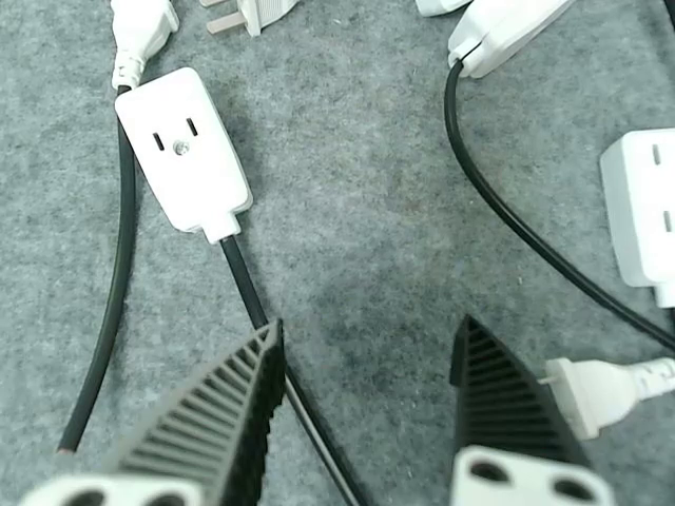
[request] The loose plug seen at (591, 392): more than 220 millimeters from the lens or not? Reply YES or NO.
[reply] NO
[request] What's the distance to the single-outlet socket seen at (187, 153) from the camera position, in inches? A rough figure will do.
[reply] 6 inches
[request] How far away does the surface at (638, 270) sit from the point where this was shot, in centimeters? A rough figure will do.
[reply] 15 centimeters
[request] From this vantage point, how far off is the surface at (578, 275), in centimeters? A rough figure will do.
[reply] 16 centimeters
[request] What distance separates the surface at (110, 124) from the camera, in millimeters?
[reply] 187 millimeters
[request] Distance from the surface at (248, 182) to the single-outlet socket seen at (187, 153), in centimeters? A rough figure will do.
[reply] 3 centimeters
